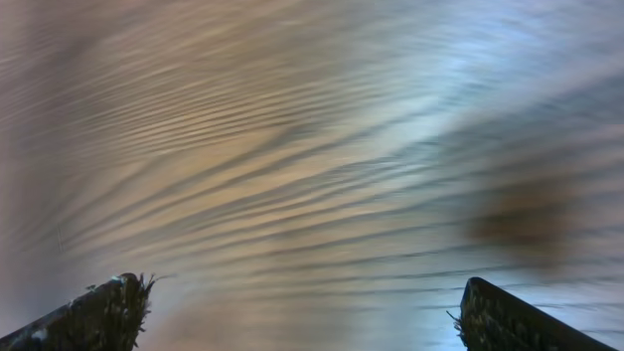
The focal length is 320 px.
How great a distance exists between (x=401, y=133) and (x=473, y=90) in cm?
3.0

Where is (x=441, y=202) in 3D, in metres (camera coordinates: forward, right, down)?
(0.128, 0.052, 0.011)

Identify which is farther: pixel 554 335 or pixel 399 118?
pixel 399 118

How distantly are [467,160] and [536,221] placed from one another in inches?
1.23

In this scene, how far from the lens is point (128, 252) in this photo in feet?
0.73

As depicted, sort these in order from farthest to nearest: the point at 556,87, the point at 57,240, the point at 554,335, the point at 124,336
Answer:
the point at 57,240, the point at 556,87, the point at 124,336, the point at 554,335

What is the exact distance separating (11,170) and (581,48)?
1.322 ft

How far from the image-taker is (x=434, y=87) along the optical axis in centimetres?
12.4

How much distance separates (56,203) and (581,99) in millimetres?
337

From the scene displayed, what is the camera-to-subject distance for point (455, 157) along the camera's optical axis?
12.4 centimetres

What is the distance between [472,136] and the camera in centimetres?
12.1

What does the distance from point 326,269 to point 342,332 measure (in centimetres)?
3.1

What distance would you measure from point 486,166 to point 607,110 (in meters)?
0.04

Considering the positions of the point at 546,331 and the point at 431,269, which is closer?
the point at 546,331

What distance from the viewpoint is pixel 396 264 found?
0.14 meters

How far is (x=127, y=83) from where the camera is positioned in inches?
7.94

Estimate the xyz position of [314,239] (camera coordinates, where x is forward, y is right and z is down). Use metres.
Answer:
(0.156, 0.001, 0.031)

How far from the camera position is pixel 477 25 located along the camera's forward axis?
0.12m

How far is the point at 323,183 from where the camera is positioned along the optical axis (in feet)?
0.49

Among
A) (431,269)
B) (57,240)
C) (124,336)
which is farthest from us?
(57,240)

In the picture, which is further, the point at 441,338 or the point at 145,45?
the point at 145,45

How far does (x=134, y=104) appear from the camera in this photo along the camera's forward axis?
0.661ft

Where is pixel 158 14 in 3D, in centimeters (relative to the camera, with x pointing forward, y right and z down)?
(18.3, -8.8, -9.3)
